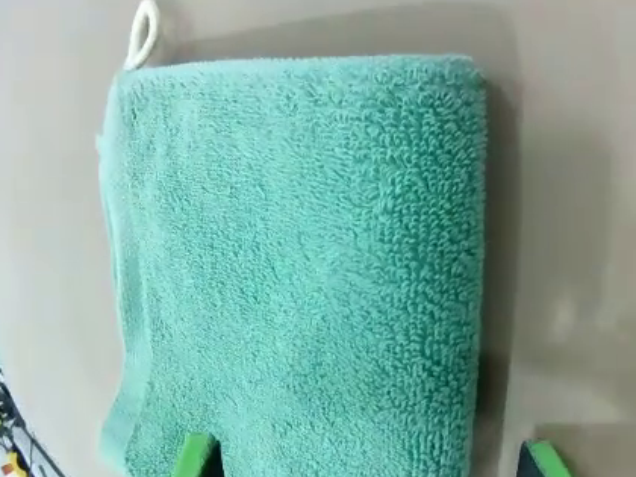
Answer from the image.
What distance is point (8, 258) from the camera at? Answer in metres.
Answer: 0.477
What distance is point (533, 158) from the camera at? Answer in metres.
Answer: 0.115
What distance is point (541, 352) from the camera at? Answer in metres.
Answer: 0.125
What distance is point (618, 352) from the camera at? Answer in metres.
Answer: 0.110
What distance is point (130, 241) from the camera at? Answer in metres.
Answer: 0.218
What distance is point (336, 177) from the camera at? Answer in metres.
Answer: 0.133
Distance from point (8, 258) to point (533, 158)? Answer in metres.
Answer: 0.505
